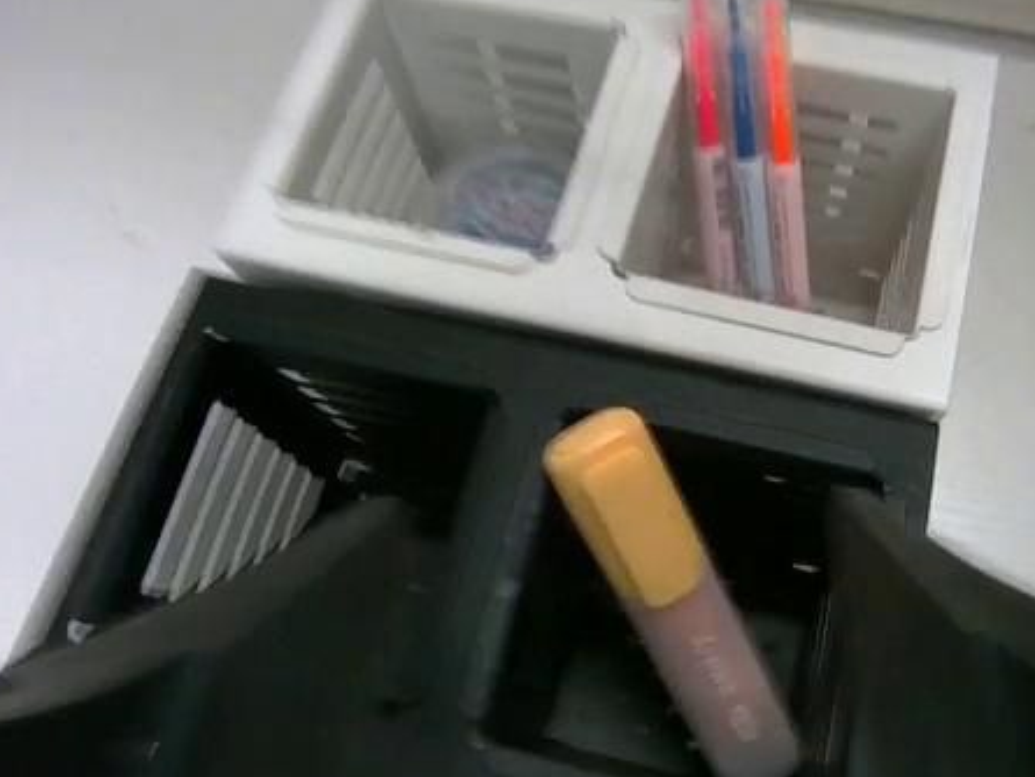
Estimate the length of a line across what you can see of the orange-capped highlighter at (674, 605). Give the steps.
Real span ≈ 2.3 cm
Opposite edges: (635, 625), (720, 582)
Span in pixels = sqrt((720 - 635)^2 + (625 - 582)^2) = 95 px
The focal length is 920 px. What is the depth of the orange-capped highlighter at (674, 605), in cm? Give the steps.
Depth = focal length * real span / span in pixels = 920 * 2.3 / 95 = 22.3 cm
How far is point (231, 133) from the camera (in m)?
0.407
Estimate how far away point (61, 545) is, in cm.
33.9
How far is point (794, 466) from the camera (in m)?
0.218
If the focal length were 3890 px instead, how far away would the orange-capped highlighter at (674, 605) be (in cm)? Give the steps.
Depth = focal length * real span / span in pixels = 3890 * 2.3 / 95 = 94.2 cm
